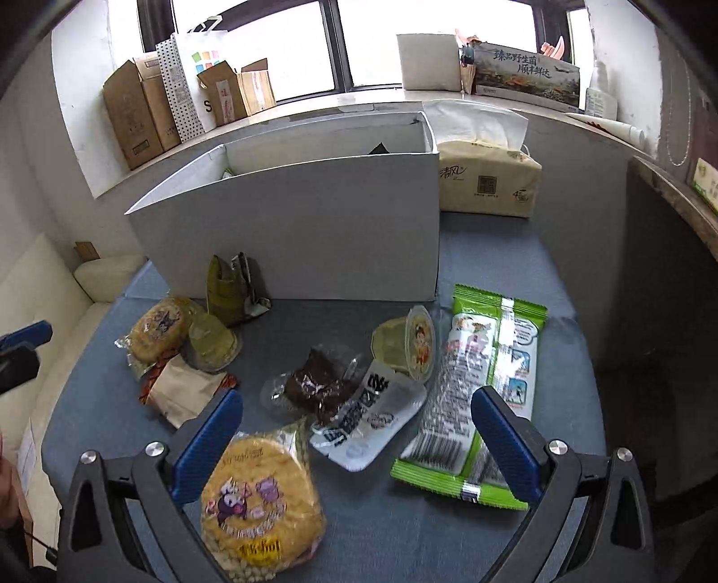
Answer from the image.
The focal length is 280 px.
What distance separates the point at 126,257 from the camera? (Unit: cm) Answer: 70.3 cm or so.
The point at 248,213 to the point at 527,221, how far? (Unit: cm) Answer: Best guess: 31.3 cm.
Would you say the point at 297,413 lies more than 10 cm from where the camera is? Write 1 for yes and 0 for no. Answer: 1
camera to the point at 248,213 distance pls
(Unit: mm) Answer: Looks like 179 mm.
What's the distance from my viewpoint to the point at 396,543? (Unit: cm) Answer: Looks like 10.8 cm.
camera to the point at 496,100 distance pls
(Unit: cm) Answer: Maybe 38.9 cm.
